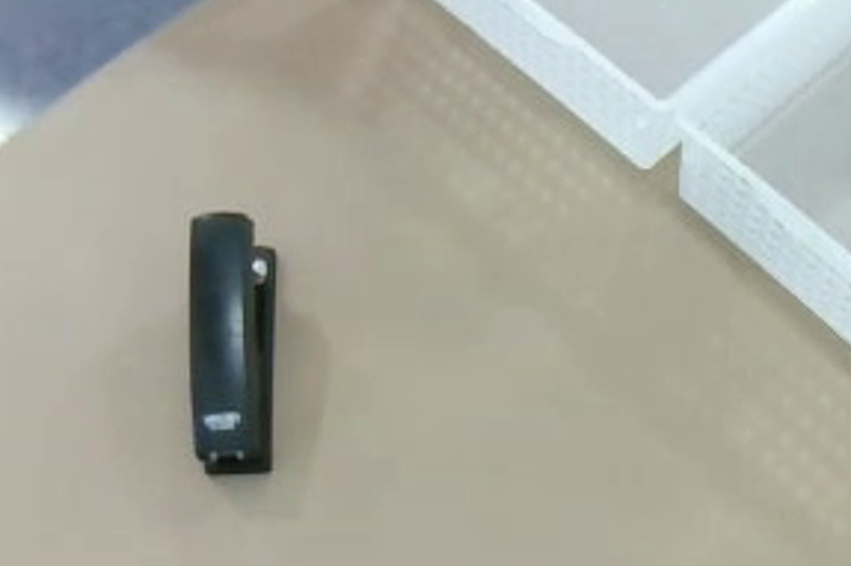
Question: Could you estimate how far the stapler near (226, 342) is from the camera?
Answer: Roughly 0.470 m

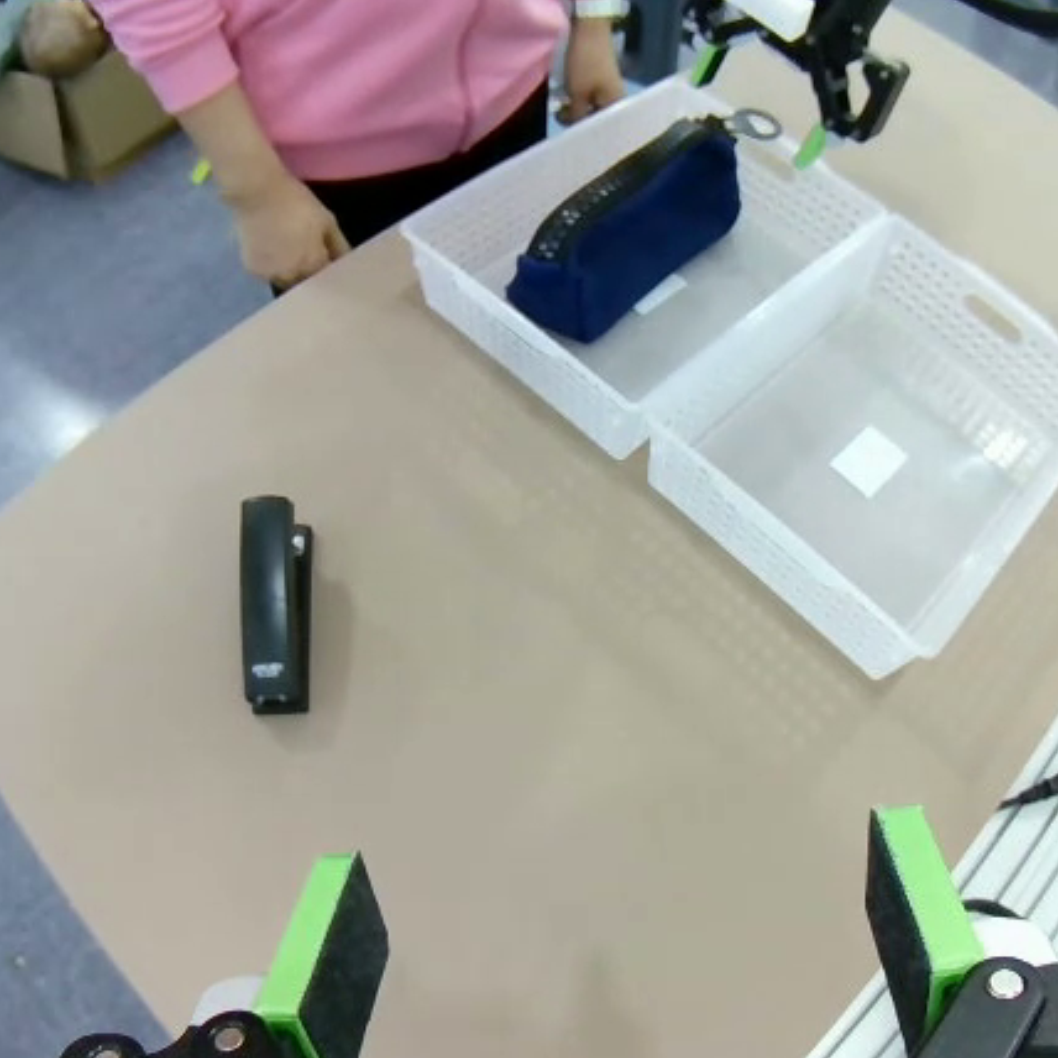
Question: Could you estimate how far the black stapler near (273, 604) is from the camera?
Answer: Roughly 0.471 m

